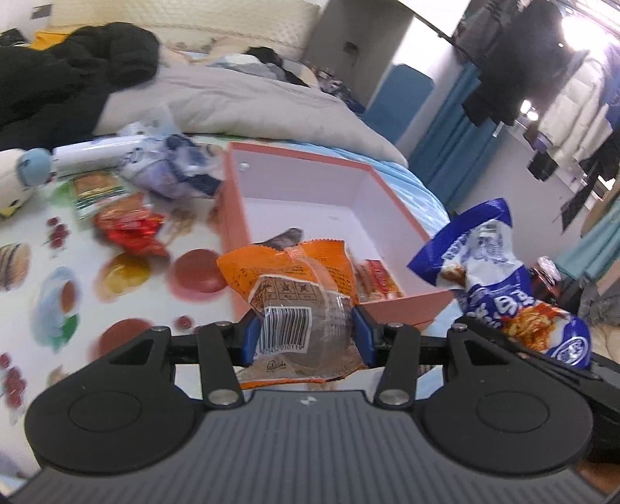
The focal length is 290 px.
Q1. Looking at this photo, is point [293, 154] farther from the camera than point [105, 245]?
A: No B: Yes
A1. B: Yes

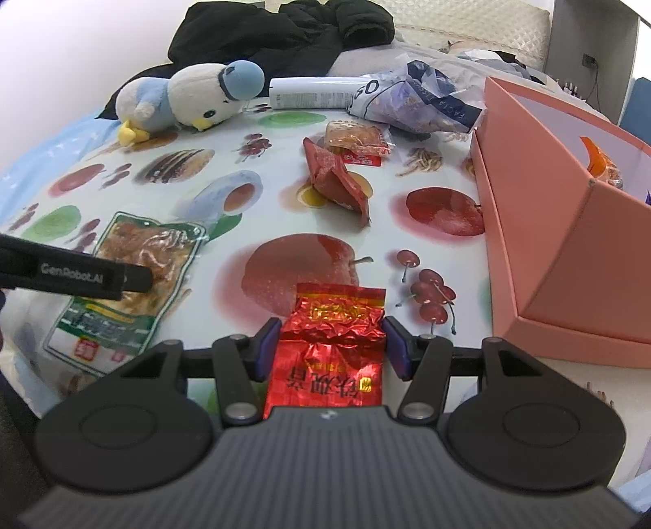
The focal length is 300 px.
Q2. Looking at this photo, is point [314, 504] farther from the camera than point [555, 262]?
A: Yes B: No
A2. B: No

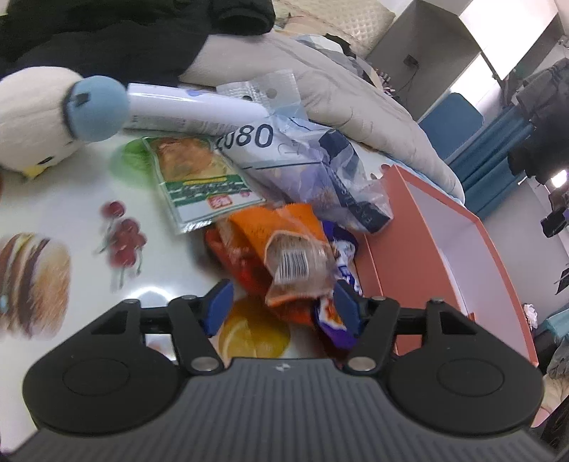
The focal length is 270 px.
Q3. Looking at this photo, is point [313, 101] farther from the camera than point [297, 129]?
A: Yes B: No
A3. A: Yes

